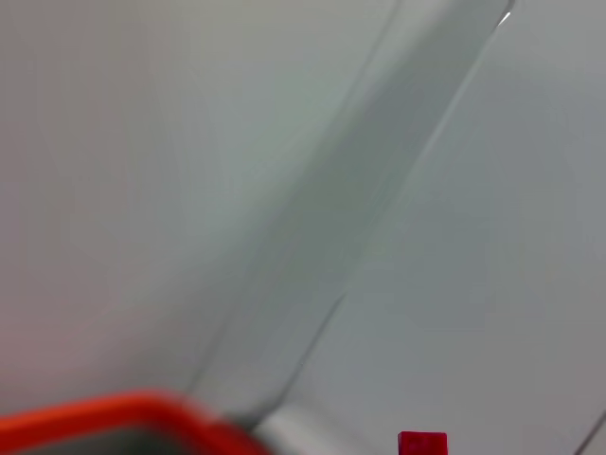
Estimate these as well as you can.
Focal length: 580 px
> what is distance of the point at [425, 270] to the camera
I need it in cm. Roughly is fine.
About 87 cm from the camera.
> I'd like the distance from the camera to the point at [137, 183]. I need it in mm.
It's roughly 378 mm from the lens.
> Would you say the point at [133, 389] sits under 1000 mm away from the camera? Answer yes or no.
yes
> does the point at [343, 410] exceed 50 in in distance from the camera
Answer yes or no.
no
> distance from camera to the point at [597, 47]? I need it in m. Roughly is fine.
Maybe 0.78 m.
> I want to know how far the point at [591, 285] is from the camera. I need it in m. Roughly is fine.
Around 0.77 m.
